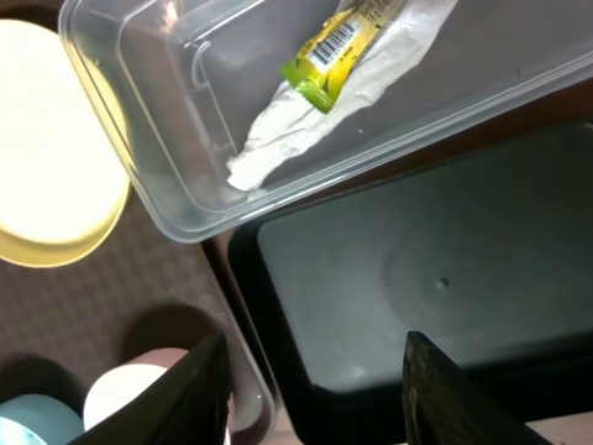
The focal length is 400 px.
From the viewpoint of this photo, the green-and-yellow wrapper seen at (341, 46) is 0.23 m away.
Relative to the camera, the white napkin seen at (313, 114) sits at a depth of 0.26 m.
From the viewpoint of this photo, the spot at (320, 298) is 0.31 m away.
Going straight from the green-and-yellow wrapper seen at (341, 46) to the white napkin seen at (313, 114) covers 0.05 m.
